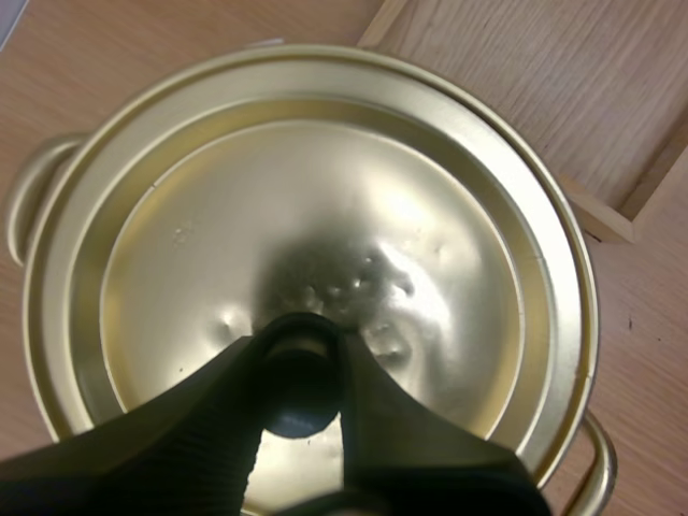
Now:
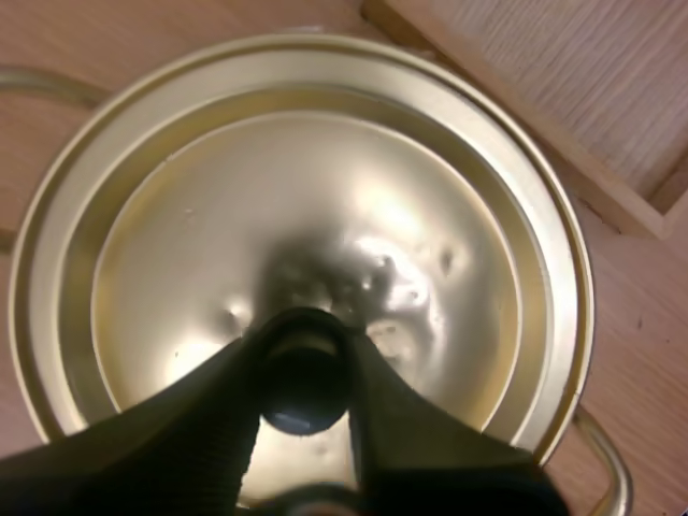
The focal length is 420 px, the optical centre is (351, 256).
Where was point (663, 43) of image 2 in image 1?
[612, 76]
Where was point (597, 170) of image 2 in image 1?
[566, 186]
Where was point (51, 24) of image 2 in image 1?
[98, 100]
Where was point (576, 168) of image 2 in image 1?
hidden
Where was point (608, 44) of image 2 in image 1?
[565, 80]
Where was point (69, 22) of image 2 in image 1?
[112, 97]
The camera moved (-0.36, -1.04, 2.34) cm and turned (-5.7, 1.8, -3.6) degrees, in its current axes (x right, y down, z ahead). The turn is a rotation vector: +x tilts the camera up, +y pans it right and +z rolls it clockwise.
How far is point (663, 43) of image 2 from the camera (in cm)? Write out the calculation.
Match in image 1: (612, 76)
Lens distortion: small
With the camera's turn undone = (612, 76) rotated by (5.7, -1.8, 3.6) degrees = (618, 46)
Parallax in x = 618 − 663 = -45 px
Pixels from centre = 618 − 351 = 267 px
Depth = (focal length × move right − pixels from centre × move ahead) ÷ parallax = (420 × (-0.36) − 267 × 2.34) ÷ (-45) = (-151.2 − 624.78) ÷ (-45) = -775.98 ÷ (-45) = 17.2 cm
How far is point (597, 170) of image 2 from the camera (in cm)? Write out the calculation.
Match in image 1: (566, 186)
Lens distortion: small
With the camera's turn undone = (566, 186) rotated by (5.7, -1.8, 3.6) degrees = (559, 157)
Parallax in x = 559 − 597 = -38 px
Pixels from centre = 559 − 351 = 208 px
Depth = (focal length × move right − pixels from centre × move ahead) ÷ parallax = (420 × (-0.36) − 208 × 2.34) ÷ (-38) = (-151.2 − 486.72) ÷ (-38) = -637.92 ÷ (-38) = 16.8 cm
